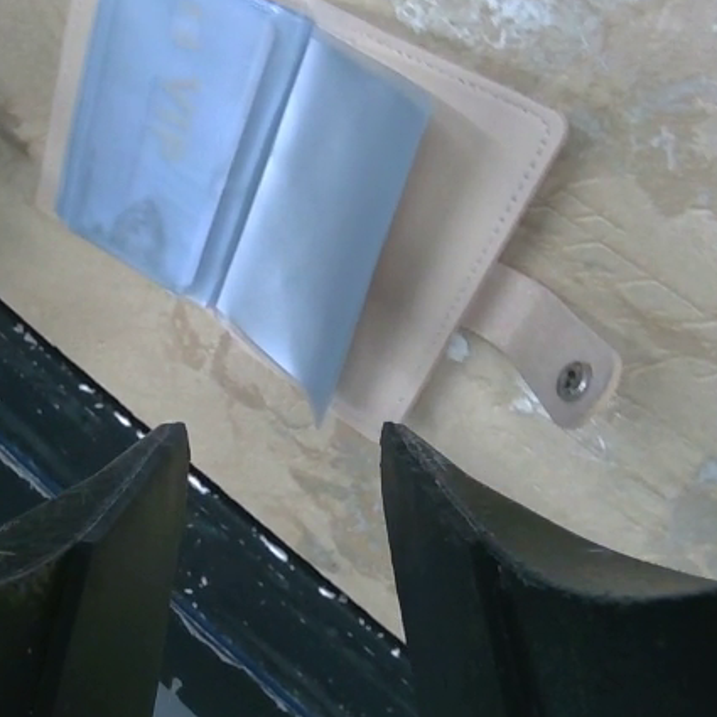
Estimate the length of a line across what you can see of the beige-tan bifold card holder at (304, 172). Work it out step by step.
Actual size ≈ 9.8 cm
Edges: (259, 354), (409, 42)
Apparent size = √((409 − 259)² + (354 − 42)²) = 346 px
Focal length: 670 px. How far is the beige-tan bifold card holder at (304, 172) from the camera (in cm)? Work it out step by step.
Depth = focal length × actual size ÷ apparent size = 670 × 9.8 ÷ 346 = 19.0 cm
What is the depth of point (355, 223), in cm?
16.6
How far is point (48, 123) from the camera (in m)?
0.238
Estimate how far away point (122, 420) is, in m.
0.269
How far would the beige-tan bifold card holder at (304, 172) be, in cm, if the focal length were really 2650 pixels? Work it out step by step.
Depth = focal length × actual size ÷ apparent size = 2650 × 9.8 ÷ 346 = 75.1 cm
